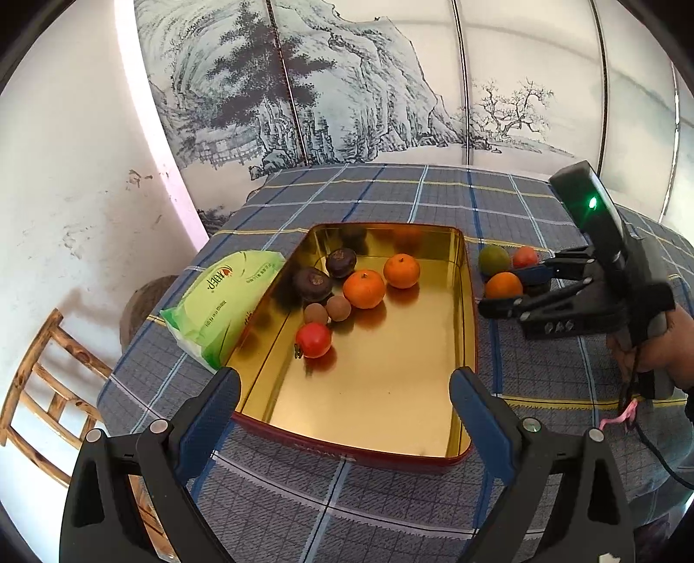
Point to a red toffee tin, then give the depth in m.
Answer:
[471, 347], 0.176 m

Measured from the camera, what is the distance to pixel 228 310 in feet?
0.738

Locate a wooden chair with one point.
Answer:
(47, 390)

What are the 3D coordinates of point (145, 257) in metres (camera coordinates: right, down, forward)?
(-0.726, -0.133, 0.764)

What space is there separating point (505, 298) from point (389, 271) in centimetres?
11.9

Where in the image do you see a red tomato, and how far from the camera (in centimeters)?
(313, 339), 22.0 centimeters

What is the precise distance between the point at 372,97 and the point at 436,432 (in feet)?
2.521

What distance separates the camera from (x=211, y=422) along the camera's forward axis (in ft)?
0.250

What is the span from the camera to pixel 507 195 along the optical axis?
0.426 meters

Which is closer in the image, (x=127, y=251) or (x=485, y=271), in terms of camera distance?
(x=485, y=271)

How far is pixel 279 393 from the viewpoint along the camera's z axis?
0.215 m

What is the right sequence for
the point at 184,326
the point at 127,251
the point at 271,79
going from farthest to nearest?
the point at 127,251, the point at 271,79, the point at 184,326

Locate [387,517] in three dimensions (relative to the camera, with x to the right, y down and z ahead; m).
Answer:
(0.028, 0.149, 0.131)

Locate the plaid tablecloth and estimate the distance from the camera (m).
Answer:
(391, 194), 0.471 m

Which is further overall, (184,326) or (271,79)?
(271,79)

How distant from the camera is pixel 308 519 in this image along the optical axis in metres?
0.135

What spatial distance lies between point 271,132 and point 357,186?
0.404 meters

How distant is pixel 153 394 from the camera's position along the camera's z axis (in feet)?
0.733

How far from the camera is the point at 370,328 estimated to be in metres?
0.253

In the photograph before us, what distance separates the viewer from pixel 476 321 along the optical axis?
17.6cm

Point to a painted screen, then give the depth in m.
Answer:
[347, 85], 0.569 m

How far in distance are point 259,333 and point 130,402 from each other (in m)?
0.195
